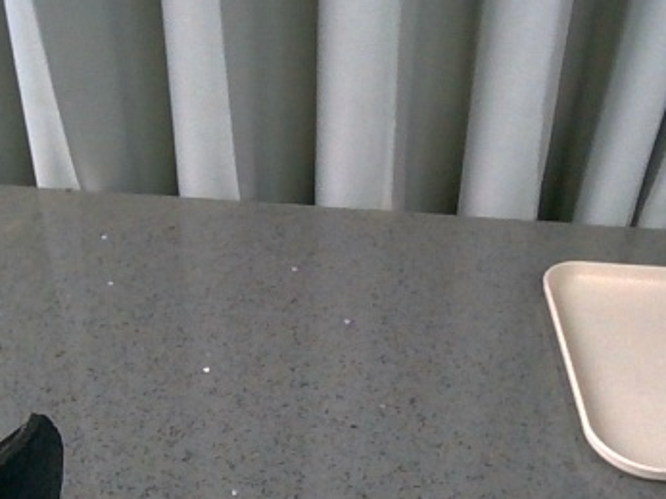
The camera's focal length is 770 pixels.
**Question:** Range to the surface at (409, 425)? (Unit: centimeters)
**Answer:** 44.8

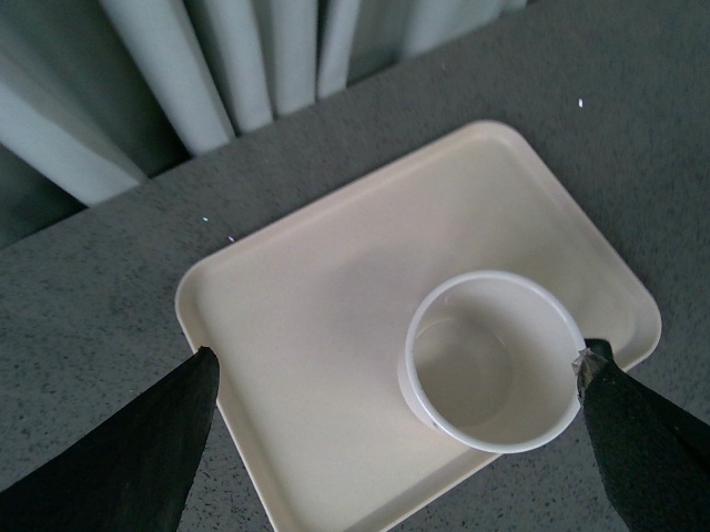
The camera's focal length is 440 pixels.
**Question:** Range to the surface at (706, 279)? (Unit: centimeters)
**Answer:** 33.1

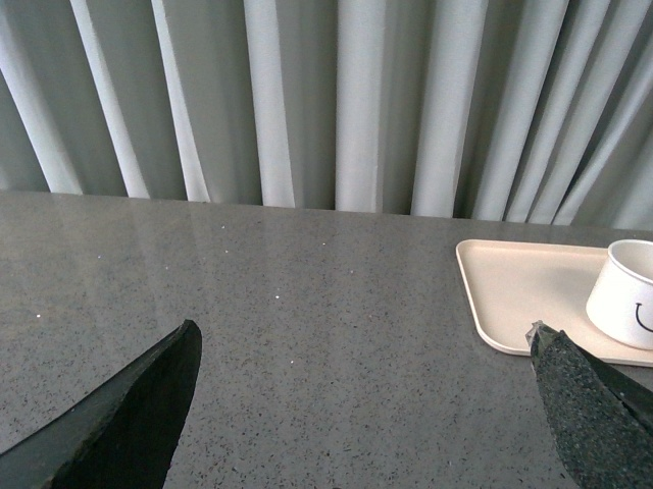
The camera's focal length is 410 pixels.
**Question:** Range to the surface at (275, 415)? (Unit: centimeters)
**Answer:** 35.1

